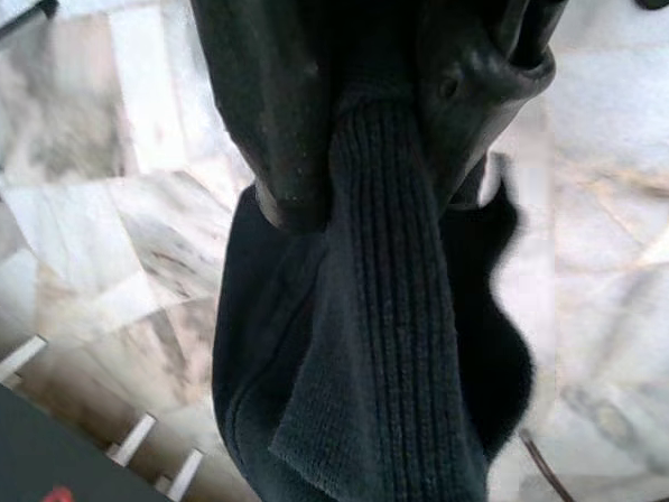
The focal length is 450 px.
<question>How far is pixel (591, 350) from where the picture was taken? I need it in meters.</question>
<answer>Roughly 0.875 m from the viewpoint.</answer>
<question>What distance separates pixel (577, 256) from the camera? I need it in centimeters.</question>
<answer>About 79.7 cm from the camera.</answer>
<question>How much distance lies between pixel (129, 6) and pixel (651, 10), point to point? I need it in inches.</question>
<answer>That's roughly 30.8 in.</answer>
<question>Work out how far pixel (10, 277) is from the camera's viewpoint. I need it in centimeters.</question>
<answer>Looks like 103.0 cm.</answer>
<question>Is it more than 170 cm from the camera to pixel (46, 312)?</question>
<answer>no</answer>
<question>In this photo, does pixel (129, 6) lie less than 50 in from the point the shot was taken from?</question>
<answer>yes</answer>
